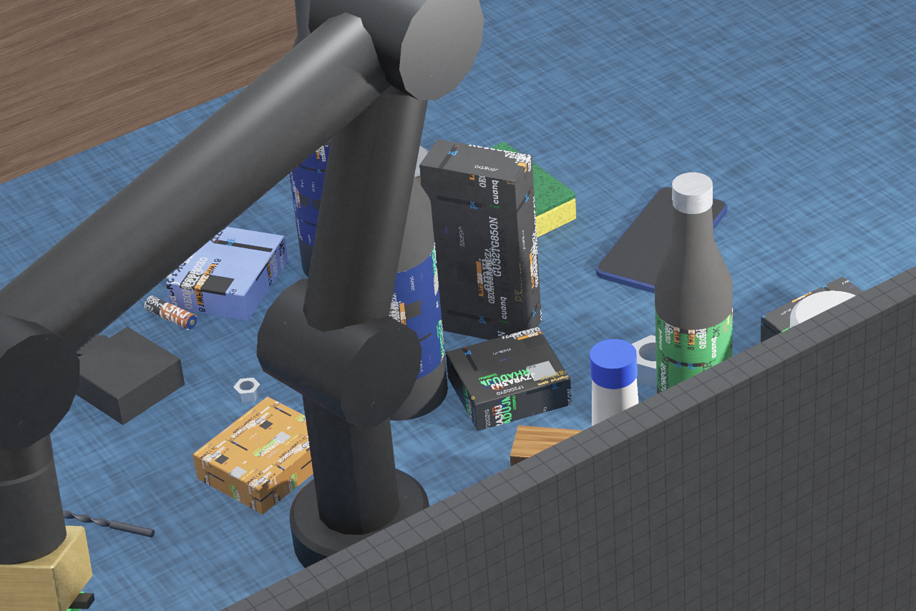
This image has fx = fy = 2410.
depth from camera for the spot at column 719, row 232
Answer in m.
around 2.14 m
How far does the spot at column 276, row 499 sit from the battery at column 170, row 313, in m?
around 0.26 m
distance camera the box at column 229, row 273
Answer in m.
around 2.10 m
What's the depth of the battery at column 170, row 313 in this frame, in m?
around 2.09 m
